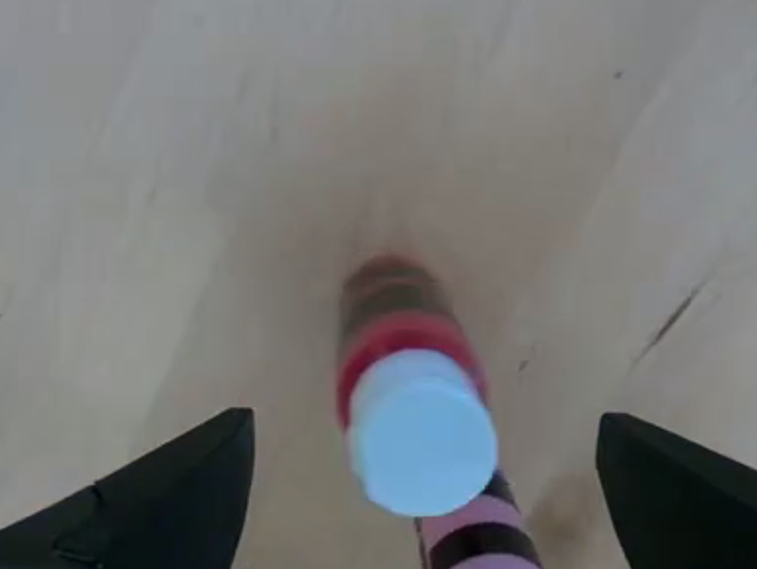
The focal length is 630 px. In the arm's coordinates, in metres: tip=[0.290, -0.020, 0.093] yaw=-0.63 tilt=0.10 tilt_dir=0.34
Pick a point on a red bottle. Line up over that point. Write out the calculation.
Red bottle: at (413, 417)
Where the gripper would land: (420, 426)
Offset right in the image ≈ -0.001 m
Offset up in the image ≈ 0.002 m
Image right, in the arm's axes = (cos(yaw), sin(yaw)) = (cos(-0.63), sin(-0.63)) = (0.808, -0.589)
Image up, in the arm's axes = (-sin(yaw), cos(yaw)) = (0.589, 0.808)
Move = offset right × image right + offset up × image up = -0.001 × (0.808, -0.589) + 0.002 × (0.589, 0.808) = (0.000, 0.002) m
Goal = tip + move = (0.290, -0.020) + (0.000, 0.002) = (0.290, -0.018) m
Distance to move = √(0.000² + 0.002²) = 0.002 m
Lined up already (within 0.02 m)? 0.002 < 0.02, so yes
